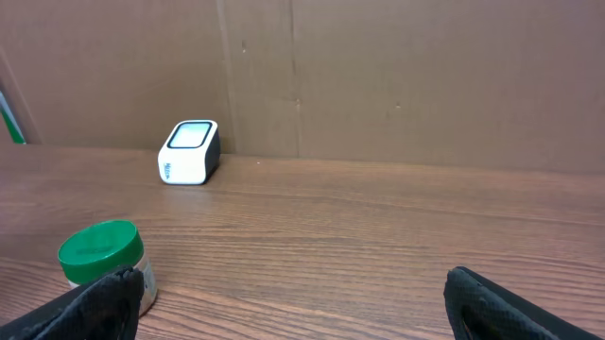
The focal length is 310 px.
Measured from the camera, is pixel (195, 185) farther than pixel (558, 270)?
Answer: yes
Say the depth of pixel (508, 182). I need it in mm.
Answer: ~521 mm
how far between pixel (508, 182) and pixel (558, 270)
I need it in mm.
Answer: ~216 mm
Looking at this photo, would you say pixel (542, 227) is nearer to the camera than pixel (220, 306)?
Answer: no
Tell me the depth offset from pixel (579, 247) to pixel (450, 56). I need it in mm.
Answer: ~143 mm
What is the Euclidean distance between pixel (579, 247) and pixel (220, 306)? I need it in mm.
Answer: ~426 mm
